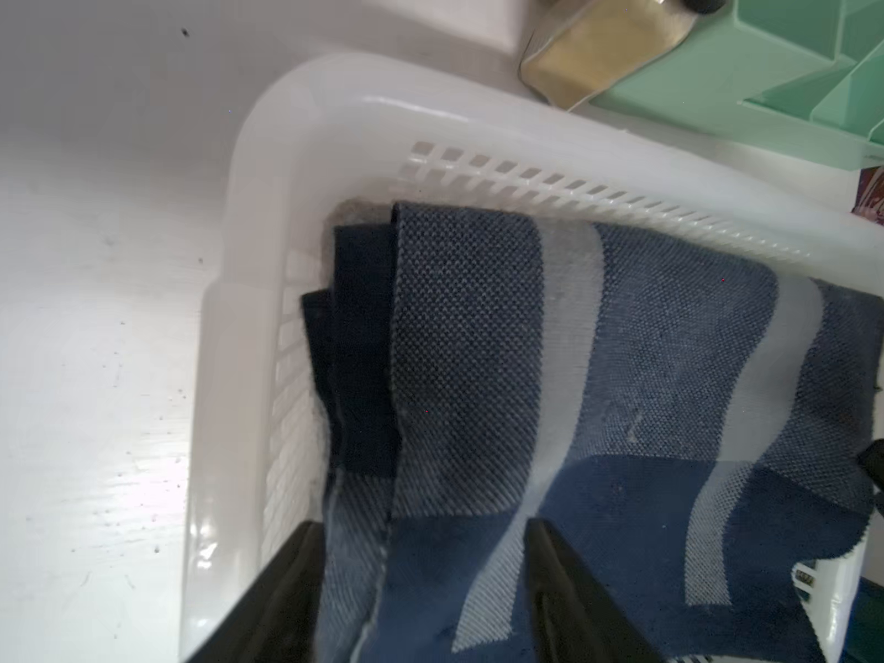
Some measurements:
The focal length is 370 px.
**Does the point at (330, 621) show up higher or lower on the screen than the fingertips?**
Lower

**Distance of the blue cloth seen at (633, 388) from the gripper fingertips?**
Around 11.2 cm

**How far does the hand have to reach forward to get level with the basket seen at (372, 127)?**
Around 5.5 cm

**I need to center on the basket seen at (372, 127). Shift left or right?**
Left

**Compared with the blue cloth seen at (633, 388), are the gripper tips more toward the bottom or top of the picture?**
Bottom

